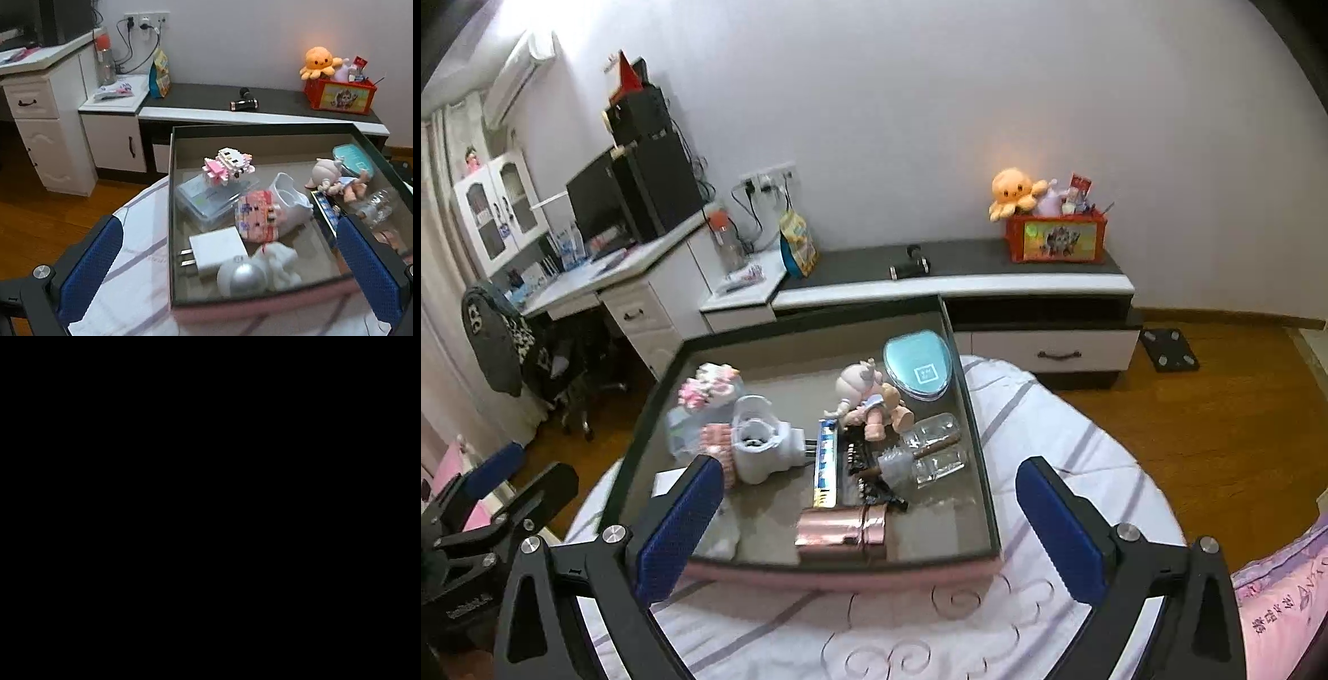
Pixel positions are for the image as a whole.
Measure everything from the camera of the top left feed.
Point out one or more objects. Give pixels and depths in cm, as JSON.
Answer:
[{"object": "silver ball", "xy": [240, 280], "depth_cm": 19.5}, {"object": "doll", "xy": [339, 178], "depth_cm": 29.2}, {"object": "pink brick donut", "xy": [259, 216], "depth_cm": 24.0}, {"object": "white charger", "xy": [217, 250], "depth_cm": 23.5}, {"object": "pink box", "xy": [318, 299], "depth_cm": 19.6}]

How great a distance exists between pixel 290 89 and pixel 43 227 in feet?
4.81

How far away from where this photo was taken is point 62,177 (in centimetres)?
116.1

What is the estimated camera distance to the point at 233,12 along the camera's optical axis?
106.7cm

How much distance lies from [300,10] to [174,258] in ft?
4.09

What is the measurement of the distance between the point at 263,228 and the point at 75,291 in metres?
0.19

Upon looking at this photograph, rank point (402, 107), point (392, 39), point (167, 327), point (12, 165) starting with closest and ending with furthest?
point (167, 327) → point (392, 39) → point (402, 107) → point (12, 165)

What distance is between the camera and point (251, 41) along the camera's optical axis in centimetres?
115.7

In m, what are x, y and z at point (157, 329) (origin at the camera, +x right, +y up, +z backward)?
(-0.046, -0.145, -0.197)

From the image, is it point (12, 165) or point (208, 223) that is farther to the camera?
point (12, 165)

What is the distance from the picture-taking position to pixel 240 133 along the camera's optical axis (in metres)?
0.35

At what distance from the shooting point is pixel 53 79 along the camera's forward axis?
0.84 meters

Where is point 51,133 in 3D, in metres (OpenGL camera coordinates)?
(-0.678, 0.131, -0.978)

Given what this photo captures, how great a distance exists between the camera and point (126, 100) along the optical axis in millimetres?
1102

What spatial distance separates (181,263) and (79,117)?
106.2 centimetres

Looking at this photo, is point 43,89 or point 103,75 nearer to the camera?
point 43,89

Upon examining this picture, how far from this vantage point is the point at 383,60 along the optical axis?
3.595 ft

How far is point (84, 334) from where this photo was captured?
0.18 metres
